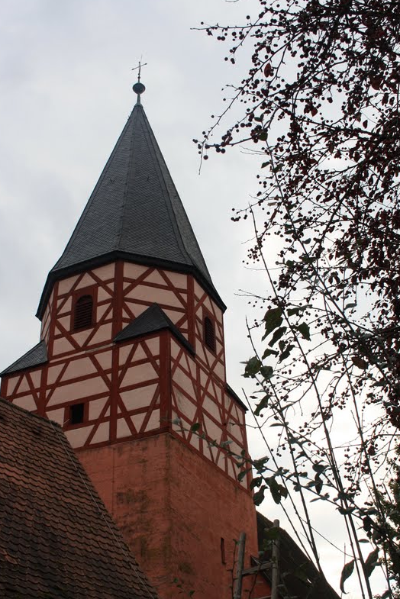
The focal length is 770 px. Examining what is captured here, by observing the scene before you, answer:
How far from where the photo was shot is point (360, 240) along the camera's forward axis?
16.7 ft

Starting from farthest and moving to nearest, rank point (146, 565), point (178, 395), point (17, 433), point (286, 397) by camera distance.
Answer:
1. point (178, 395)
2. point (146, 565)
3. point (17, 433)
4. point (286, 397)

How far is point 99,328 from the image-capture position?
18.2 m

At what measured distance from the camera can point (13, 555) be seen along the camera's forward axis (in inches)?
307

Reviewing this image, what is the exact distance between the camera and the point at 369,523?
2.86 m

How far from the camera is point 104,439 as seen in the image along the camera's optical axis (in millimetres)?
16206

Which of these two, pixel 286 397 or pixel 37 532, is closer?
pixel 286 397

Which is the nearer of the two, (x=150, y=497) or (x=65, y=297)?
(x=150, y=497)

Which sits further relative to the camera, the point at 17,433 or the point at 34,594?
the point at 17,433

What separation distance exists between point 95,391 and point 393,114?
12.8 meters

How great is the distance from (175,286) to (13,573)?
12.1 meters

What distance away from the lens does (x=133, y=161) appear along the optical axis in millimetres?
25095

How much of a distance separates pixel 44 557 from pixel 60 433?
3025 millimetres

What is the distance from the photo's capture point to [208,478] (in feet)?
54.4

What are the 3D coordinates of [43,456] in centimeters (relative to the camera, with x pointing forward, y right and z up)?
(1005, -205, -206)

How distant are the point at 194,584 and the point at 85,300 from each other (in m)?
7.71

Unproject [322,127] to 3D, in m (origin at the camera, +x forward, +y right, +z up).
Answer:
(4.93, 0.77, 1.08)

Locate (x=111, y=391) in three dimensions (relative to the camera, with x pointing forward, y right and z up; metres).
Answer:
(16.88, -1.95, -2.03)

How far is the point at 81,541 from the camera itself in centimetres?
896

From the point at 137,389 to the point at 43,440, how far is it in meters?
6.27

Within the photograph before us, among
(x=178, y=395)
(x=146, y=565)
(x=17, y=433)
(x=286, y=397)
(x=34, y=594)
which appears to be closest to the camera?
(x=286, y=397)

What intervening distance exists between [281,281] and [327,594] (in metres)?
2.38

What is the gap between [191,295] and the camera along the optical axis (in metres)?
19.2
